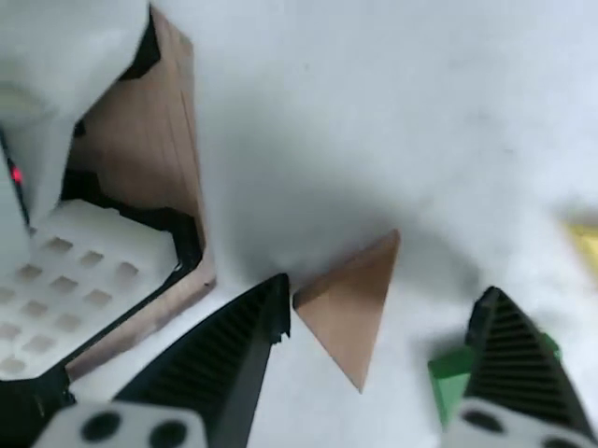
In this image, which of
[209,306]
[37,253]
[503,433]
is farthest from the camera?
[209,306]

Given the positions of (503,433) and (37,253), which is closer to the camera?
(503,433)

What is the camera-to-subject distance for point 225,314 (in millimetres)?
104

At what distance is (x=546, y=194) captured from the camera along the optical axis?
0.361 ft

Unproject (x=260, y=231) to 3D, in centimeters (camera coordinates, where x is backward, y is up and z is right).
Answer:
(-11.3, -0.2, -1.3)

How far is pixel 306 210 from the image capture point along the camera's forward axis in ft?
0.365

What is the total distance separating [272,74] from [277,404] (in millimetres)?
97

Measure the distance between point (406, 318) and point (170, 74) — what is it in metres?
0.091

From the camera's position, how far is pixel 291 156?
106 millimetres

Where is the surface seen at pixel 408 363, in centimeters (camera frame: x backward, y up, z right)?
(-12.7, -4.2, 3.0)

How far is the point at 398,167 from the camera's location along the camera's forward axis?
0.353 feet

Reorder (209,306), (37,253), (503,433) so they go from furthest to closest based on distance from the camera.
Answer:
1. (209,306)
2. (37,253)
3. (503,433)

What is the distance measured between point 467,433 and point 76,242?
9.0 centimetres

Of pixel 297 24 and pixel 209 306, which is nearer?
pixel 297 24

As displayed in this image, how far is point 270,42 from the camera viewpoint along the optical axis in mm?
98

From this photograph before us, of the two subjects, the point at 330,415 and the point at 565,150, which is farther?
the point at 330,415

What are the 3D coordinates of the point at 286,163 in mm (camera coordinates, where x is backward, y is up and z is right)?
(-107, 15, -6)

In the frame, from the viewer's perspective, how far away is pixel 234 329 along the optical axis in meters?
0.099

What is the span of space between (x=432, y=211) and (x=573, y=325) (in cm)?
5.7

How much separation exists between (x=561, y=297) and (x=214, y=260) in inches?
3.87

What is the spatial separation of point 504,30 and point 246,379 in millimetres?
99

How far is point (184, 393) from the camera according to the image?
0.083 metres

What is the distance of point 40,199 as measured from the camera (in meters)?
0.089
